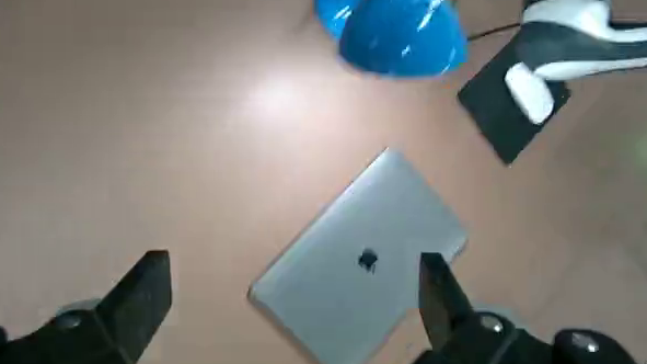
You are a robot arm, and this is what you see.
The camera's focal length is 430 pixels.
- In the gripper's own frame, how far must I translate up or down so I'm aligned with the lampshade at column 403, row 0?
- Up 12.4 cm.
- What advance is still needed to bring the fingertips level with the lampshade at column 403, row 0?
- ~20.8 cm.
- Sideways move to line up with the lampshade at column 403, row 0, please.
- Right 7.2 cm.
